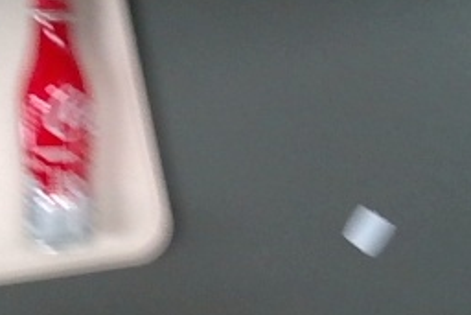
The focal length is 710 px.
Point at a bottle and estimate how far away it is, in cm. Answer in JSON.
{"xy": [56, 100], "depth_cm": 50.7}
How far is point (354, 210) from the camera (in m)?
0.543
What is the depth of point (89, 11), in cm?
53.1
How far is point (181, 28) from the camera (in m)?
0.533
